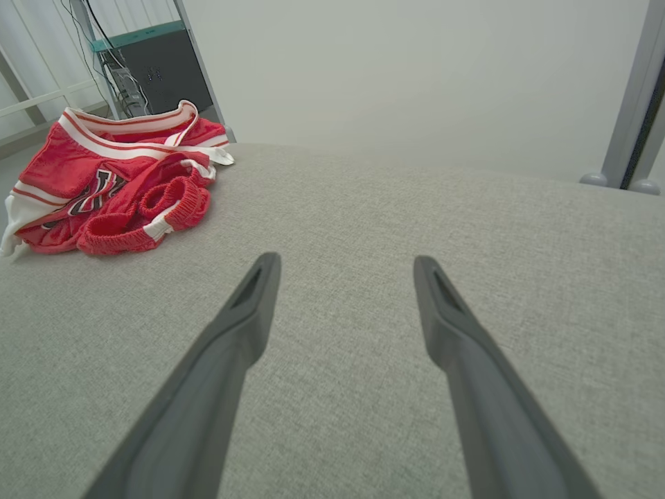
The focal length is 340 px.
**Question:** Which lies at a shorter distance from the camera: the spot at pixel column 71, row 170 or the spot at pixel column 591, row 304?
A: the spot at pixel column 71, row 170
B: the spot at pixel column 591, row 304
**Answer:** B: the spot at pixel column 591, row 304

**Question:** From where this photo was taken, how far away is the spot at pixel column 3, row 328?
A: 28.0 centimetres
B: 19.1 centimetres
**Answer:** A: 28.0 centimetres

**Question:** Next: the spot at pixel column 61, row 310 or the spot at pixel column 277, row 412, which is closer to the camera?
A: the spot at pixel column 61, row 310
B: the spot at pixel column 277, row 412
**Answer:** B: the spot at pixel column 277, row 412

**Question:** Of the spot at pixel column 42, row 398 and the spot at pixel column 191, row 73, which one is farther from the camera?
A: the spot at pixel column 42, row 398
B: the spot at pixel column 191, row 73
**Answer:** B: the spot at pixel column 191, row 73

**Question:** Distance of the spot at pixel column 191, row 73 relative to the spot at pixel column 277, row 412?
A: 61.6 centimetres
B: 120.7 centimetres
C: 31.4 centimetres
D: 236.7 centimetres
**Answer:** D: 236.7 centimetres

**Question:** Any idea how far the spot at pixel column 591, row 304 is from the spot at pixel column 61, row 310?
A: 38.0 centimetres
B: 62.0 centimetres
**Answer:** A: 38.0 centimetres

